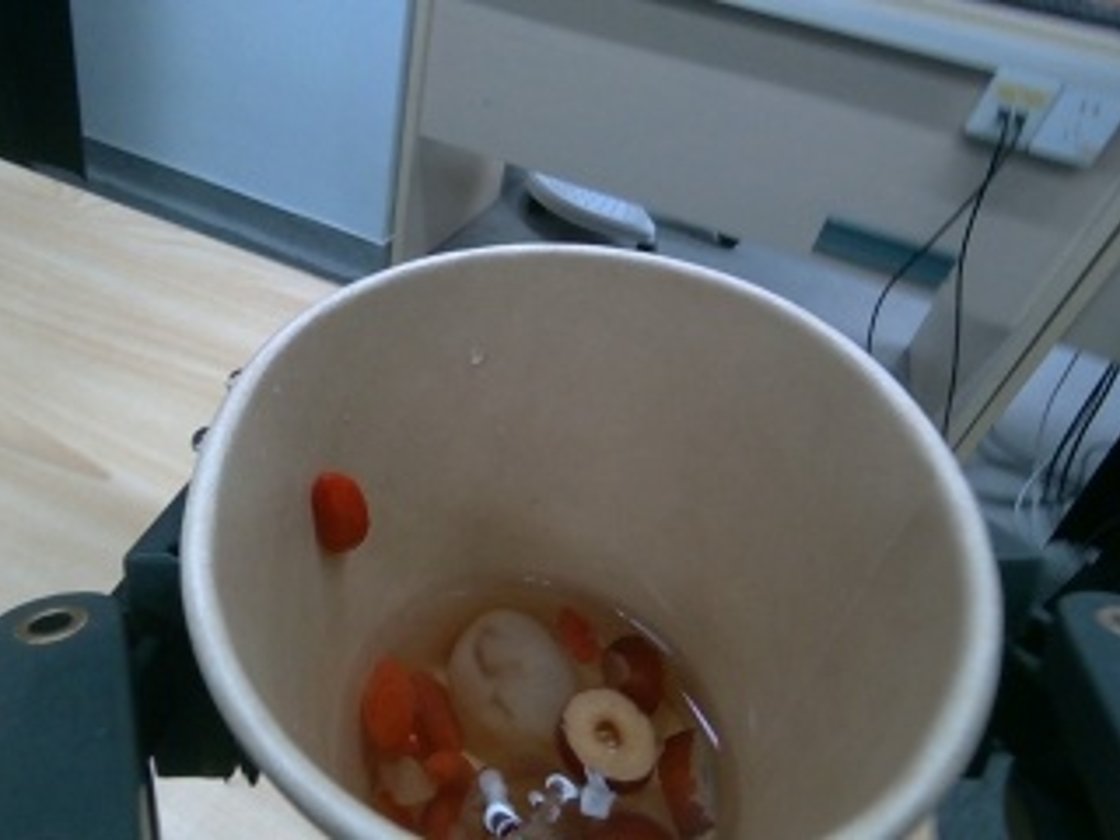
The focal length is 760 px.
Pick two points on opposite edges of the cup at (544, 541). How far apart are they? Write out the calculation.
Actual size ≈ 7.3 cm
Opposite edges: (183, 538), (985, 545)
Size in the image = √((985 − 183)² + (545 − 538)²) = 802 px
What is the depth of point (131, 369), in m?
0.349
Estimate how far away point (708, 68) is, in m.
1.215
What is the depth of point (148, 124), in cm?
171.8
